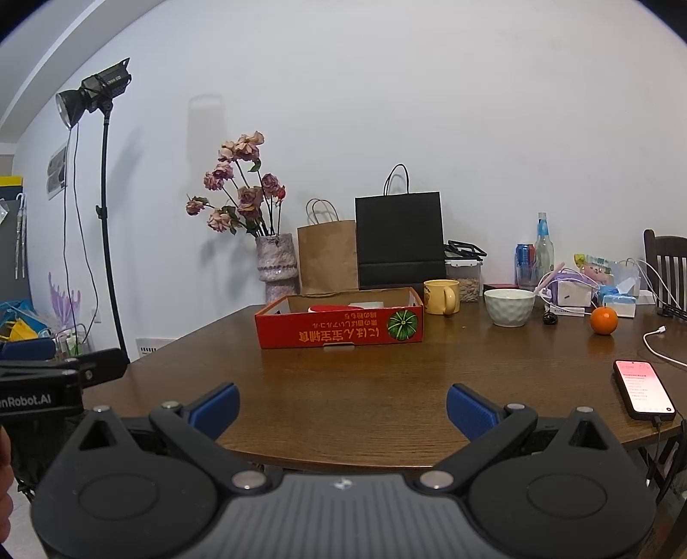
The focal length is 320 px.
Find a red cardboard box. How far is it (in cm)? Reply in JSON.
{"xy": [284, 323], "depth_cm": 61.1}
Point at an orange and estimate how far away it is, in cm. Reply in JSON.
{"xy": [604, 319], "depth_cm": 48.5}
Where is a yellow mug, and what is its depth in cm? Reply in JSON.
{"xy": [442, 293], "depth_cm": 76.4}
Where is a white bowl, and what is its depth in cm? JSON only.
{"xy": [509, 307], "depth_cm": 60.0}
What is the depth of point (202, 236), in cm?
117.0
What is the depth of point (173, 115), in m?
1.07
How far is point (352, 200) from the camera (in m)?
1.00
